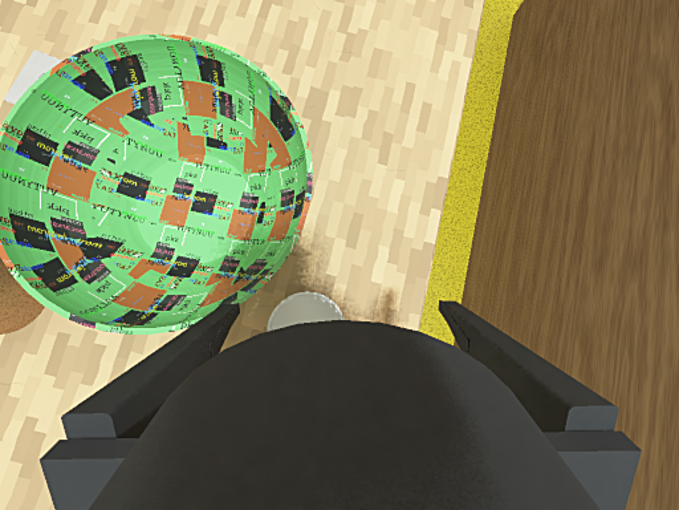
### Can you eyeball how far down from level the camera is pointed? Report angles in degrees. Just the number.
80

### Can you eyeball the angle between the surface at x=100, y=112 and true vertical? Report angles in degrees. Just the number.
32

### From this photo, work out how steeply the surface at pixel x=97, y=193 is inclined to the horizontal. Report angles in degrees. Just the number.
46

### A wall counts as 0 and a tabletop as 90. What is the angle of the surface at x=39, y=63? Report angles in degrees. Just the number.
90

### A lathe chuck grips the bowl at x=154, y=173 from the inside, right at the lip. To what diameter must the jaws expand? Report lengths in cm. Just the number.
16.8

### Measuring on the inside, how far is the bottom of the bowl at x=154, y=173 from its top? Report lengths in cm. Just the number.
6.4

